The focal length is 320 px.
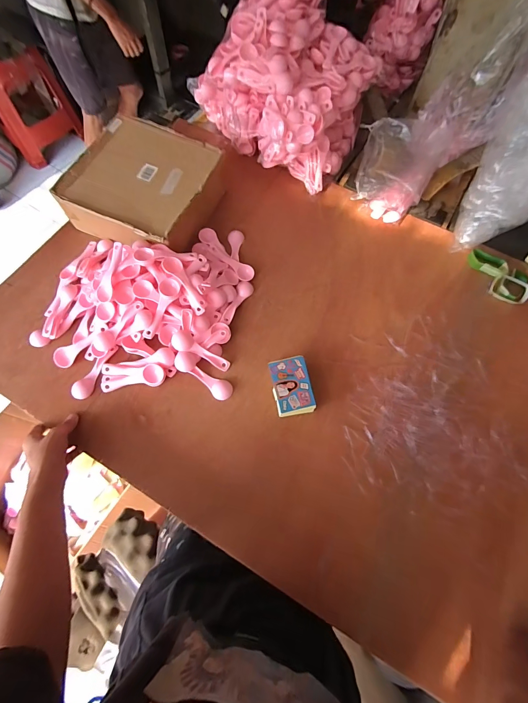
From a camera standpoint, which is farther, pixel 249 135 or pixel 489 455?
pixel 249 135

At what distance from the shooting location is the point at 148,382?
57.2cm

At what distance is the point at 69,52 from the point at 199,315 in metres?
1.689

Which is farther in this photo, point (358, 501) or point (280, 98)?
point (280, 98)

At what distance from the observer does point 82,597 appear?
71.5 centimetres

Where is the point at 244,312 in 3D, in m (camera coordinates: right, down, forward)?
(-0.039, -0.079, 0.647)

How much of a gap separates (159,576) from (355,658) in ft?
2.944

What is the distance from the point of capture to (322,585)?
0.482 m

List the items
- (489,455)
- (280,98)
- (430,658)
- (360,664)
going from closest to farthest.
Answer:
(430,658) < (489,455) < (280,98) < (360,664)

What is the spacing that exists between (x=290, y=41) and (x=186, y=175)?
0.354 metres

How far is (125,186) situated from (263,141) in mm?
330

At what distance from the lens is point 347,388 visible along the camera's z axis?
1.930ft

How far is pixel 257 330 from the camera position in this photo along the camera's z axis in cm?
63.5

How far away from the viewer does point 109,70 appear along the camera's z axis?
1.536 m

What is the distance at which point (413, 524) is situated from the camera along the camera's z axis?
20.00 inches

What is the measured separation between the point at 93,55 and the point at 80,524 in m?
2.002

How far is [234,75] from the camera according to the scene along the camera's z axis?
0.683m

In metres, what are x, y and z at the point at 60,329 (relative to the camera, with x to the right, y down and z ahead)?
(-0.394, -0.043, 0.622)

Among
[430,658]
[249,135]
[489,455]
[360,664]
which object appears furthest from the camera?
[360,664]

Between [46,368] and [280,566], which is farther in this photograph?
[46,368]

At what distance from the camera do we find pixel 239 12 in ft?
2.272

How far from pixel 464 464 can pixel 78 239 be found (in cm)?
91.2

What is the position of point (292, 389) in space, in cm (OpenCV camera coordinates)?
(4.8, 6.4, 54.5)
